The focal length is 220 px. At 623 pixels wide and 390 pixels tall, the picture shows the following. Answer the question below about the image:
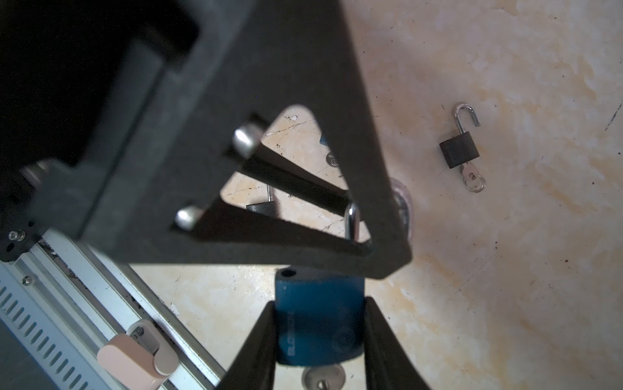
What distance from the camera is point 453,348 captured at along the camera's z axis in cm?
22.7

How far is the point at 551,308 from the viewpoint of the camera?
225mm

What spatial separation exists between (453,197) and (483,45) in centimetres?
17.0

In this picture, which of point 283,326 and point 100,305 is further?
point 100,305

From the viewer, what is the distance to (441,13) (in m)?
0.26

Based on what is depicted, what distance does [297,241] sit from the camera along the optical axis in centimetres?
6.3

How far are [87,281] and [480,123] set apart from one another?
1.559 feet

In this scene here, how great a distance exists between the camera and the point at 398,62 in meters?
0.25

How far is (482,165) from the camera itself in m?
0.24

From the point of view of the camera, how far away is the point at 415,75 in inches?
9.91

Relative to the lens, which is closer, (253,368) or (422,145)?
(253,368)

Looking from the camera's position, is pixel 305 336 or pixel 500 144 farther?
pixel 500 144

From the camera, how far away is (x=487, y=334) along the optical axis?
0.23 metres

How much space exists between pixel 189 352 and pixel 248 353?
0.24 m

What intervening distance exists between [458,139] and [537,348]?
0.22 meters

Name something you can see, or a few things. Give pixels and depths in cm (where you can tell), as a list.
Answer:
- blue padlock [318, 324]: 8.1 cm
- silver key [323, 379]

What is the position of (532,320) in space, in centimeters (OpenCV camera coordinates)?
(22.5, 12.6, 22.5)

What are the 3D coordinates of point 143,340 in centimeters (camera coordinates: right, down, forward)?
(-18.2, 14.8, 23.0)
